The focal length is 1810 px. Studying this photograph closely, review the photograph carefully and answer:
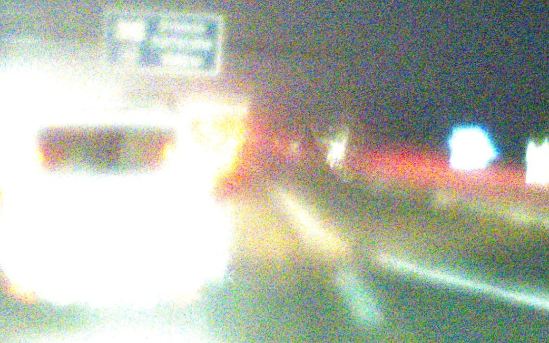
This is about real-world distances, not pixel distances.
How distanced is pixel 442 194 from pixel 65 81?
33.4m

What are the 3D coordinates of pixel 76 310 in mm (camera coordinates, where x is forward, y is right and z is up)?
(13622, -1494, -1039)

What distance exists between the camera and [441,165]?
46.2 metres

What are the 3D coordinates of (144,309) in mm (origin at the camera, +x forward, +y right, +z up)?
(13528, -976, -1027)

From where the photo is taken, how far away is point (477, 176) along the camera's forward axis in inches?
1819

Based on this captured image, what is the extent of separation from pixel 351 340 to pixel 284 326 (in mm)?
1310

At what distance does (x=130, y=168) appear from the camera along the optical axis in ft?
44.5

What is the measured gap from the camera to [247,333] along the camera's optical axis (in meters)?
13.9

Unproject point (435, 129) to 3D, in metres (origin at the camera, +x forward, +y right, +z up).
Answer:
(46.26, 4.13, 1.08)

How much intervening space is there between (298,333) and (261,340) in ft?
2.61

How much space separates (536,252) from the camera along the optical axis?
31.0m

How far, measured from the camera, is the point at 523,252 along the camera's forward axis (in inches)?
1221

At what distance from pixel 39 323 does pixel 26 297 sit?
0.24 m

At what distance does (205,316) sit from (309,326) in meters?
1.64

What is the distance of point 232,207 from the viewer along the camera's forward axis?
45.1 feet

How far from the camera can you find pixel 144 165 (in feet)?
44.4

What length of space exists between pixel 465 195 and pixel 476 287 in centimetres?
2630

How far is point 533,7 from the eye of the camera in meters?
30.9
